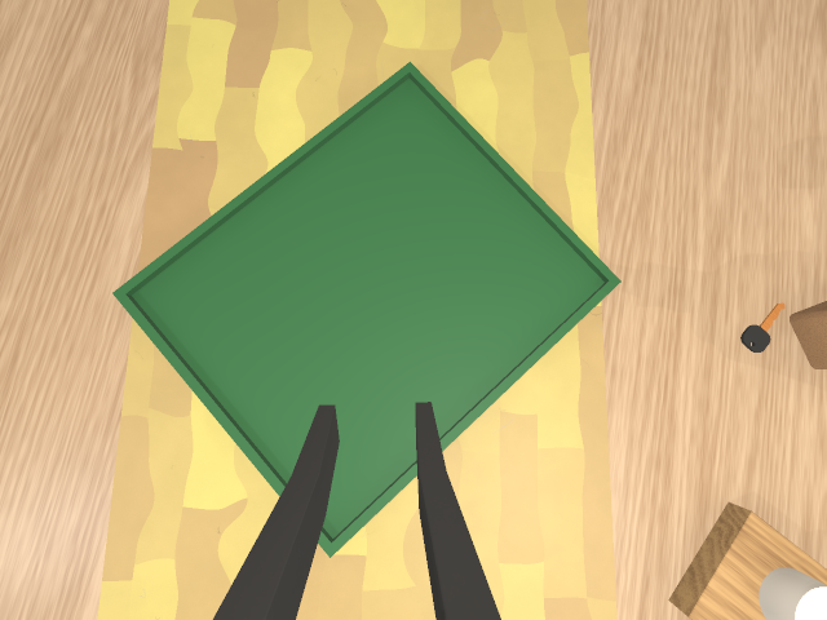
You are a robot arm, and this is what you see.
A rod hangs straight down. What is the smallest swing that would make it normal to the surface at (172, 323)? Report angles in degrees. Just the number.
0
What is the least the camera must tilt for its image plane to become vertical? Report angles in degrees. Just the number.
82
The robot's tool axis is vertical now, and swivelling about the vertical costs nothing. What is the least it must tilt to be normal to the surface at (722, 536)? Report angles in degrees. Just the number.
90
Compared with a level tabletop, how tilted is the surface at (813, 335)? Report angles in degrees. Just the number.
90
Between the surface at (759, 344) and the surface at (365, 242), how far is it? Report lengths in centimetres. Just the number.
34
